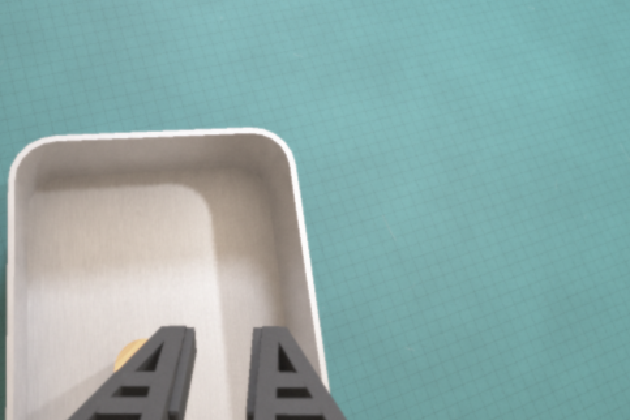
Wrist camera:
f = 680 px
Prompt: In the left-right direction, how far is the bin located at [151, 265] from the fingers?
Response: Left 3 inches.

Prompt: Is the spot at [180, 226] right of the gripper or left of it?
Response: Left.

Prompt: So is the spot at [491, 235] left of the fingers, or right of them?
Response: Right.

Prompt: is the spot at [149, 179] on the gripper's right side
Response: No.

